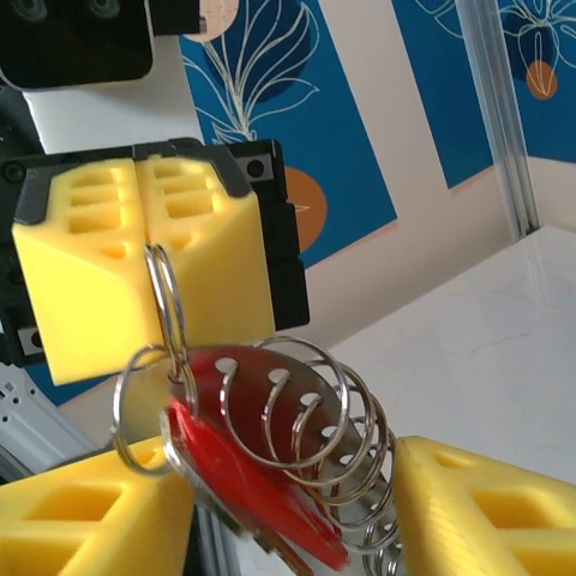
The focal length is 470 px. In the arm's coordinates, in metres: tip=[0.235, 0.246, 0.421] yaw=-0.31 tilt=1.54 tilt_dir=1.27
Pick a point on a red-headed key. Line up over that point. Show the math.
Red-headed key: pixel (249, 480)
Going straight down, the gripper lands at: (294, 456)
Gap right in the image ~ -0.003 m
Gap up in the image ~ -0.013 m
Image right, in the arm's axes = (cos(yaw), sin(yaw)) = (cos(-0.31), sin(-0.31)) = (0.952, -0.305)
Image up, in the arm's axes = (-sin(yaw), cos(yaw)) = (0.305, 0.952)
Move = gap right * image right + gap up * image up = -0.003 * (0.952, -0.305) + (-0.013) * (0.305, 0.952) = (-0.007, -0.011) m
Goal = tip + move = (0.235, 0.246) + (-0.007, -0.011) = (0.228, 0.235) m
Distance to move = sqrt((-0.007)**2 + (-0.011)**2) = 0.013 m
Already lined up (within 0.02 m)? 0.013 < 0.02, so yes
